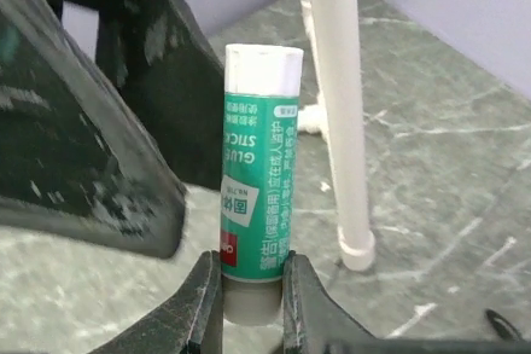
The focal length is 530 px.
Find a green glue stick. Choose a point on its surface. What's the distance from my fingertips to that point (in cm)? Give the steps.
Where the fingertips would meet: pixel (260, 266), depth ≈ 14.9 cm
Green glue stick: pixel (262, 67), depth ≈ 12.4 cm
Ahead = object depth - fingertip depth = 12.4 - 14.9 = -2.5 cm
Right of the fingertips ≈ 0.1 cm
Down from the fingertips ≈ -5.0 cm
Straight-line distance = sqrt(ahead^2 + right^2 + down^2) = sqrt((-2.5)^2 + 0.1^2 + (-5.0)^2) = 5.6 cm
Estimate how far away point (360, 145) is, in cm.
38.5
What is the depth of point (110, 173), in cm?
10.2
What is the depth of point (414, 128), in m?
0.638
